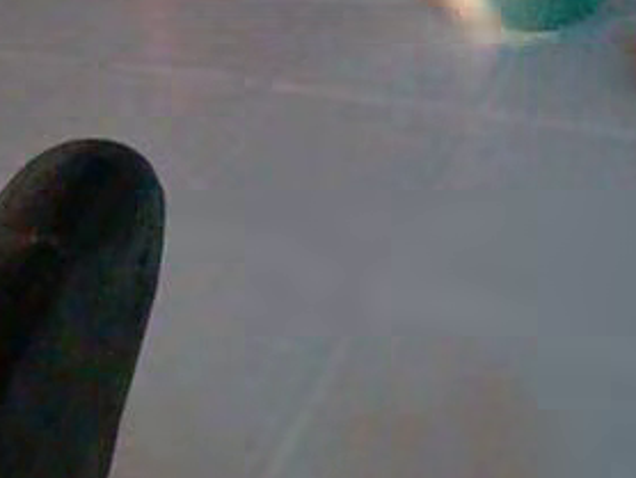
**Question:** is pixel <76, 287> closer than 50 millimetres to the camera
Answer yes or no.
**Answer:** No.

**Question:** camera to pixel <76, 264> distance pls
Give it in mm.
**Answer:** Approx. 79 millimetres.

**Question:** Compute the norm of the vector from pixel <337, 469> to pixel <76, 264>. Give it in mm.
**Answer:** Approx. 144 millimetres.

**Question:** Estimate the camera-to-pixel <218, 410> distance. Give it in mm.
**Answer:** Approx. 234 millimetres.

